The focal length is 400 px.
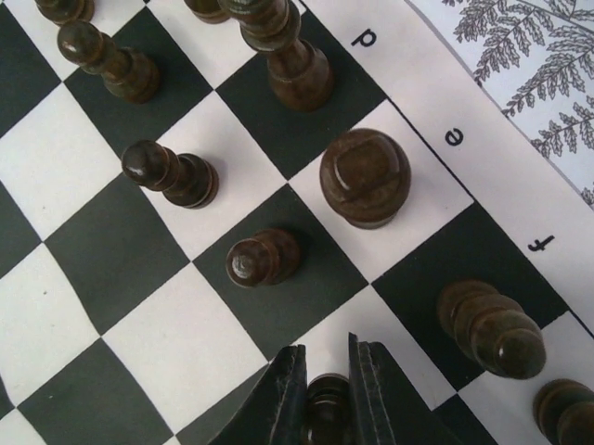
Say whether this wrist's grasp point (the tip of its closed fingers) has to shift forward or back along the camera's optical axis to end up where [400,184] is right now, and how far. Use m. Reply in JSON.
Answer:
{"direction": "back", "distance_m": 0.030}

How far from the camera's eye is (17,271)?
0.135m

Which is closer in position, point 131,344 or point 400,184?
point 400,184

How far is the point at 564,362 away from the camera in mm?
98

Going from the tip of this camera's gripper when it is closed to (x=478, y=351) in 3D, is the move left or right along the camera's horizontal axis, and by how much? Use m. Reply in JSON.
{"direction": "right", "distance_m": 0.024}

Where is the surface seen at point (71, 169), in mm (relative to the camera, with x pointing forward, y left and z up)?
(133, 72, 17)

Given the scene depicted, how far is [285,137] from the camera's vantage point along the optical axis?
0.117 meters

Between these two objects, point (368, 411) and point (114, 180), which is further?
point (114, 180)

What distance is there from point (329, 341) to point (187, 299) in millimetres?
44

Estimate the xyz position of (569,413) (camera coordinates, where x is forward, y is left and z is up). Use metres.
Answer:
(0.084, -0.062, -0.043)

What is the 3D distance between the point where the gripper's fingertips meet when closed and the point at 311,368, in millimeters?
19

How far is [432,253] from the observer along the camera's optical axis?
107 mm

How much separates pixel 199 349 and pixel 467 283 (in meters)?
0.079

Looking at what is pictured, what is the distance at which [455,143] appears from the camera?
0.107 metres

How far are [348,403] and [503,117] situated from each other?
86 millimetres

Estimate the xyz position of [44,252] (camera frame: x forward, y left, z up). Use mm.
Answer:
(133, 81, -10)

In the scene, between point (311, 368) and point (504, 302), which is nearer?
point (504, 302)

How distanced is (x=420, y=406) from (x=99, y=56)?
0.364 ft

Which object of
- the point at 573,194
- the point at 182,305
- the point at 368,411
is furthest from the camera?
the point at 182,305

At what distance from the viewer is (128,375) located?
0.124 meters

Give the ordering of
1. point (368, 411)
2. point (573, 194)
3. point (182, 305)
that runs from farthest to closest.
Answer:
point (182, 305) > point (573, 194) > point (368, 411)

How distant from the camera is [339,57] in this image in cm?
11.5

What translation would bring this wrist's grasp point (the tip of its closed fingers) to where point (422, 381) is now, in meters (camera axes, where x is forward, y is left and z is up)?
(0.011, -0.025, -0.009)

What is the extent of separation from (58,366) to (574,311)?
0.152 m

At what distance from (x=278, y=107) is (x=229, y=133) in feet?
0.055

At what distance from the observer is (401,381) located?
0.222 feet

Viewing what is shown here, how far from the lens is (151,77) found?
0.124 m
